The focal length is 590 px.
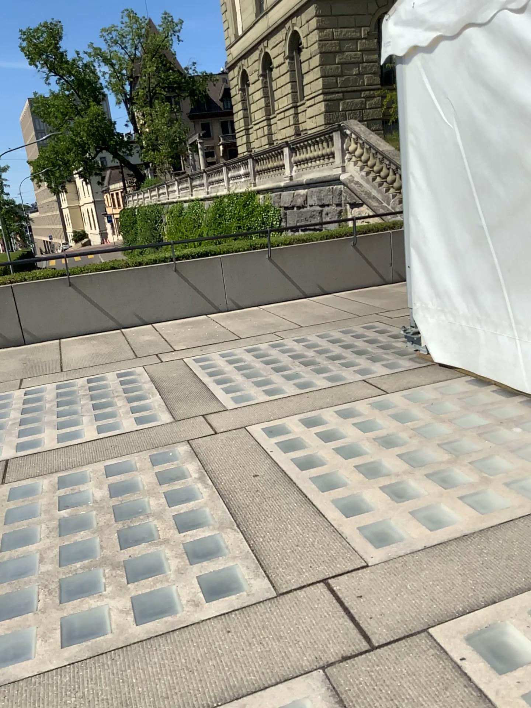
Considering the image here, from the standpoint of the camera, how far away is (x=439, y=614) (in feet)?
6.73

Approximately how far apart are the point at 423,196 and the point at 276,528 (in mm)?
3141

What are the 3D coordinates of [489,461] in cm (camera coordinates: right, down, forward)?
(121, 62, 314)

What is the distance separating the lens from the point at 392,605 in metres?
2.11

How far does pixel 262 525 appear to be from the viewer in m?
2.68

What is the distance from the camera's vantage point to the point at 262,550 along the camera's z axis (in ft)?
8.16

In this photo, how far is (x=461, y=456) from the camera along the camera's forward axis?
3.22 metres

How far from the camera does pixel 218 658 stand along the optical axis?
1.99 meters

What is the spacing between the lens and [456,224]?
426cm

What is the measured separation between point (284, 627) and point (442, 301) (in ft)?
10.5

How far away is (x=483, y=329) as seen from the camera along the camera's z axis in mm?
4195

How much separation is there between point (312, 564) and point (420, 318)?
118 inches

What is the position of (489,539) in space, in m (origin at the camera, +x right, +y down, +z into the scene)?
(0.94, 0.80, 2.44)

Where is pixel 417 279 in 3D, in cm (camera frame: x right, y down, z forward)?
(128, -56, 489)

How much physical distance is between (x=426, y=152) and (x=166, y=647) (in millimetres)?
3999

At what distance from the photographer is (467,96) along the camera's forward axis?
386 cm
